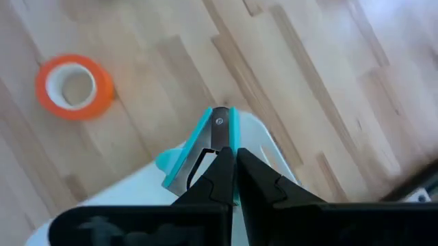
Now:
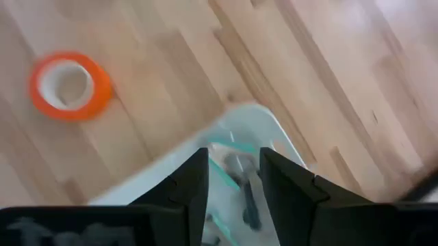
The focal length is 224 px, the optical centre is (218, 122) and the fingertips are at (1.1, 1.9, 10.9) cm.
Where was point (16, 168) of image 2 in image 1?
[22, 162]
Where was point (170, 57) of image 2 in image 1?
[169, 61]
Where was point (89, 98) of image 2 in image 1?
[92, 99]
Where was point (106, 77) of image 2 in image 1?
[109, 79]
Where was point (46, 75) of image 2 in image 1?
[53, 77]
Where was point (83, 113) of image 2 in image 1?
[86, 113]
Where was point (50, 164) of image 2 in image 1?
[54, 159]
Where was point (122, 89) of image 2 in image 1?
[123, 90]
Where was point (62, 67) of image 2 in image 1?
[68, 69]
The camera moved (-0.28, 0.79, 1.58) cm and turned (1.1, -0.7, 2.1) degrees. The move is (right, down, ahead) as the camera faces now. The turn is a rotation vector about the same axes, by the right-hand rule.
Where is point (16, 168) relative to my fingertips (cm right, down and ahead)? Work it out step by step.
Same point in image 1: (22, 162)
Lens distortion: small
With the camera's turn undone = (22, 162) rotated by (-1.1, 0.7, -2.1) degrees = (28, 173)
Shift in x = 28 - 16 = 12 px
Pixels from centre = 28 - 218 = -190 px
Depth = (focal length × move right - pixels from centre × move ahead) / shift = (224 × (-0.28) - (-190) × 1.58) / 12 = (-62.72 - (-300.2)) / 12 = 237.48 / 12 = 19.8 cm
Right of the camera ≈ -18.1 cm
Down from the camera ≈ 4.1 cm
Offset = (right, down, depth) - fingertips = (-18.1, 4.1, 19.8) - (1.1, 1.9, 10.9) = (-19.2, 2.2, 8.9) cm
Is that point where the fingertips would close? no
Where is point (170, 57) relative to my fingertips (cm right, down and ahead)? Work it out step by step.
Same point in image 1: (169, 61)
Lens distortion: small
With the camera's turn undone = (169, 61) rotated by (-1.1, 0.7, -2.1) degrees = (170, 68)
Shift in y = 68 - 57 = 11 px
Pixels from centre = 68 - 122 = -54 px
Depth = (focal length × move down - pixels from centre × move ahead) / shift = (224 × 0.79 - (-54) × 1.58) / 11 = (176.96 - (-85.32)) / 11 = 262.28 / 11 = 23.8 cm
Right of the camera = (x - centre x) × depth / focal length = (170 - 218) × 23.8 / 224 = -5.1 cm
Down from the camera = (y - centre y) × depth / focal length = (57 - 122) × 23.8 / 224 = -6.9 cm
Offset = (right, down, depth) - fingertips = (-5.1, -6.9, 23.8) - (1.1, 1.9, 10.9) = (-6.2, -8.8, 12.9) cm
Is that point where the fingertips would close? no
